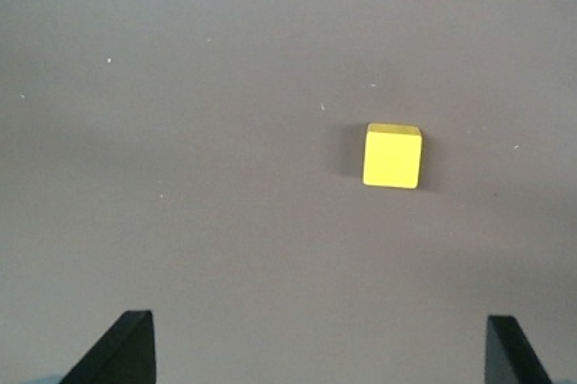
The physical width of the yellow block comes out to 5 cm.
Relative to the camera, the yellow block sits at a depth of 51 cm.
